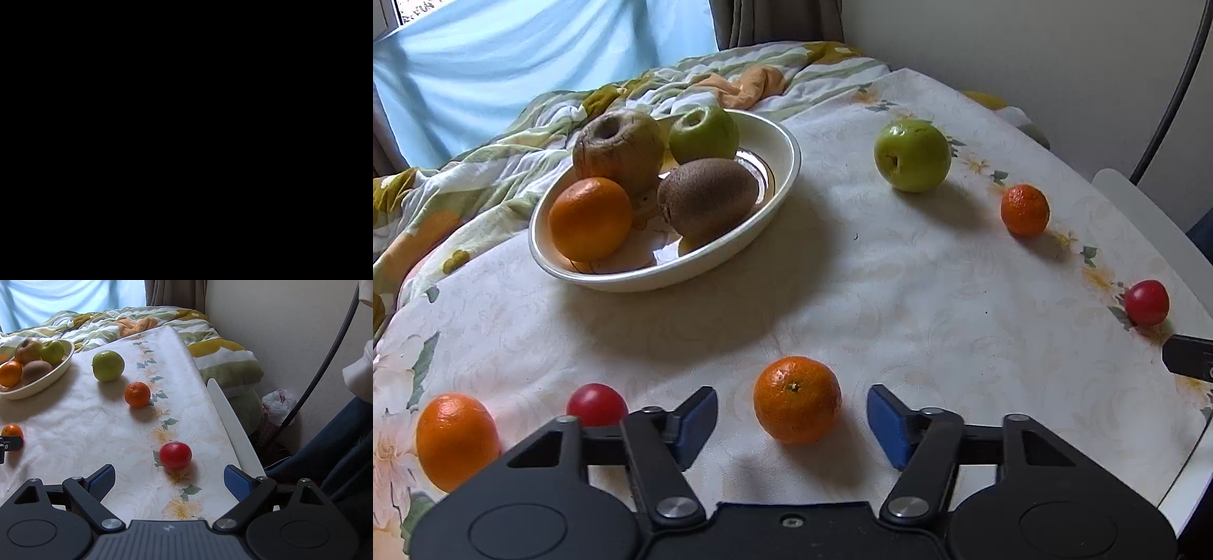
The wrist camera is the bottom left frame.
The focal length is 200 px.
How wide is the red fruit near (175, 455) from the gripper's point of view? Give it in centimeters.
3.5cm

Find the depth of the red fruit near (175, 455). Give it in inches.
7.7in

